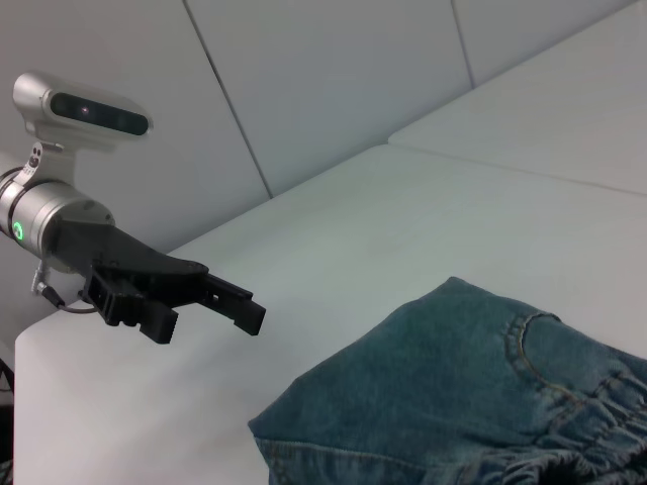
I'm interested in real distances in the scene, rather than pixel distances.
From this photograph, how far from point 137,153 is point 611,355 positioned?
25.78 inches

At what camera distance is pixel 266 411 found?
463 mm

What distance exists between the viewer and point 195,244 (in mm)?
887

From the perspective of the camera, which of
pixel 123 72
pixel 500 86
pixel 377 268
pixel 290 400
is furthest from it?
pixel 500 86

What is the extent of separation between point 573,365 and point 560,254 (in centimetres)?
15.4

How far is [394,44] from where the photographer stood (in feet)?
3.117

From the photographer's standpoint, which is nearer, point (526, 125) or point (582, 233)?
point (582, 233)

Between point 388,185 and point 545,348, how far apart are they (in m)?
0.426

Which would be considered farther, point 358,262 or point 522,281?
point 358,262

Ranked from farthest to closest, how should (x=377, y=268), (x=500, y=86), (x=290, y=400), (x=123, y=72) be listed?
(x=500, y=86), (x=123, y=72), (x=377, y=268), (x=290, y=400)

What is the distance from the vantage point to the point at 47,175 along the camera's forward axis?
0.492 meters

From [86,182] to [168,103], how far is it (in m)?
0.152

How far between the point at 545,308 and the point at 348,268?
0.229m

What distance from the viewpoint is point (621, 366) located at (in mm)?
381

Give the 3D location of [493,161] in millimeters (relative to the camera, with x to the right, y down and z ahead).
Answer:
(201, -102, 754)

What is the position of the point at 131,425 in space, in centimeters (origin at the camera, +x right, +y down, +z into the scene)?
(-17.1, 15.8, 53.5)

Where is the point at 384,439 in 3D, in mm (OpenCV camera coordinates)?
(35, 125, 394)

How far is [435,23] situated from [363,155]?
0.234m

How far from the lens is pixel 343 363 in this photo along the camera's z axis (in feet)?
1.540

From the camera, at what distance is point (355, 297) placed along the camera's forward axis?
0.588 m

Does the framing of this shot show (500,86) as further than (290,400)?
Yes

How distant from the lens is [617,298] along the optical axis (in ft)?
1.476

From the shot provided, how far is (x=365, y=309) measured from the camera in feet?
1.843
